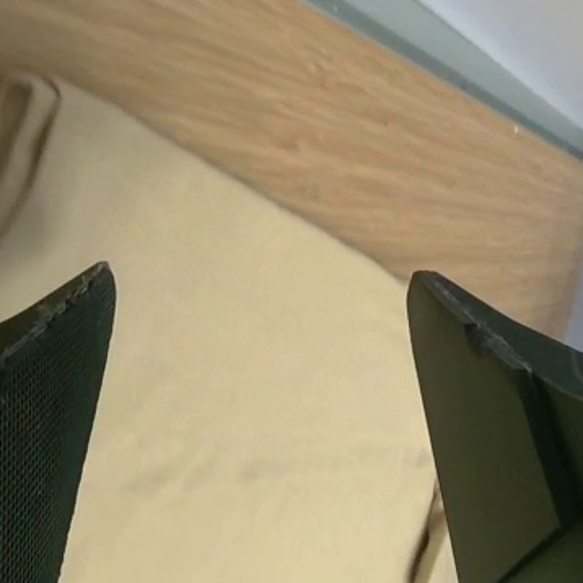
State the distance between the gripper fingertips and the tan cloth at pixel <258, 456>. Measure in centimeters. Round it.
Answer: 15 centimetres.
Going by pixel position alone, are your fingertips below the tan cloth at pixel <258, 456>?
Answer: No.
